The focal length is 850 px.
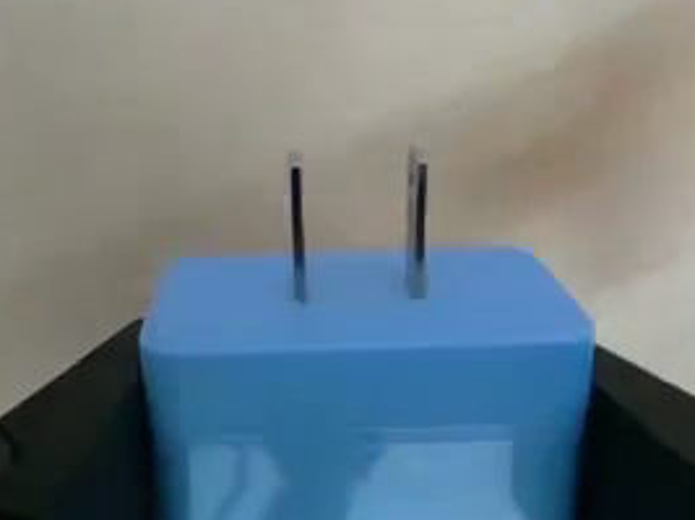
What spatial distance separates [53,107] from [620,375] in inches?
3.24

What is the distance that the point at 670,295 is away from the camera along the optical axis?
16.5 centimetres

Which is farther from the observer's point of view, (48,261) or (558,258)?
(558,258)

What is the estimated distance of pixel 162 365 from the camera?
3.16 inches

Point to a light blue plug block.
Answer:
[368,425]

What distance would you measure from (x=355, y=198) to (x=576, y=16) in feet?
0.161

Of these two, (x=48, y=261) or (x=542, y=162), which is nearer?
(x=48, y=261)

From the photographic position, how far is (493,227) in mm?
148

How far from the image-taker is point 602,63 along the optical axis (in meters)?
0.148

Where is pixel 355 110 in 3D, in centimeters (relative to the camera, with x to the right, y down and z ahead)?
(0.1, -2.4, 13.3)

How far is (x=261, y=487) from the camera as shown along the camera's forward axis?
85mm

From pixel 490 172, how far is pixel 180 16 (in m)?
0.058

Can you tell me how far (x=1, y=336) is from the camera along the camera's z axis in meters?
0.122

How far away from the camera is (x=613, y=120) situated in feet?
0.496

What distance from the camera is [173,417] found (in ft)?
0.268

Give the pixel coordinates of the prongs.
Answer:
(417, 227)

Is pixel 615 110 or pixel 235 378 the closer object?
pixel 235 378

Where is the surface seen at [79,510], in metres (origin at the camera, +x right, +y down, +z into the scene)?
(-0.022, 0.020, 0.068)

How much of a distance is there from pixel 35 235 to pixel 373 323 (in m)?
0.061
